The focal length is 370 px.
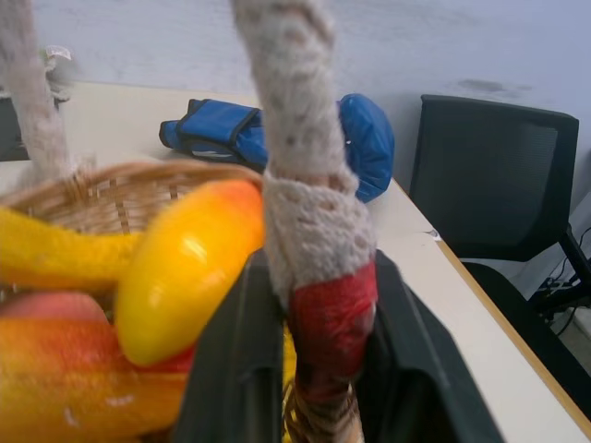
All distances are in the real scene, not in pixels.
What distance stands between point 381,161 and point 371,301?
1.179 feet

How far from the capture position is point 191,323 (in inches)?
4.95

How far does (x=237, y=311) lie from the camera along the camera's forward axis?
6.3 centimetres

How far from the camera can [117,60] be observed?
63.2 cm

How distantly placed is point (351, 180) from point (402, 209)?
40.2 cm

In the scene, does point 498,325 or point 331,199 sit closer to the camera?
point 331,199

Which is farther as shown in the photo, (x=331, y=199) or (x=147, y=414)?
(x=147, y=414)

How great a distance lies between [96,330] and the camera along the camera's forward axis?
0.501 ft

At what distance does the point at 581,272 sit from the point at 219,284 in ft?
3.487

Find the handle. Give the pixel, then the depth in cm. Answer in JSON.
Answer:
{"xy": [305, 137], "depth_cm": 5.9}

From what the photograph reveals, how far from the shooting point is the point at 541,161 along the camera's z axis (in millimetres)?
869

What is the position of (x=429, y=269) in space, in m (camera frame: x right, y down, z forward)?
(0.138, 0.049, 0.359)

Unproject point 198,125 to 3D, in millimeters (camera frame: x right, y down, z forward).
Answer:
(-106, -110, 426)

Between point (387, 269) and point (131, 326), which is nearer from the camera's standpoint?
point (387, 269)

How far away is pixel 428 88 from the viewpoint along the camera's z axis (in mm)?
840

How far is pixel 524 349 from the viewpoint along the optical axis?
28.5 centimetres

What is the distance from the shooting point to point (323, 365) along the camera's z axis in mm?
65

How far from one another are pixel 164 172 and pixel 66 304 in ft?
0.309
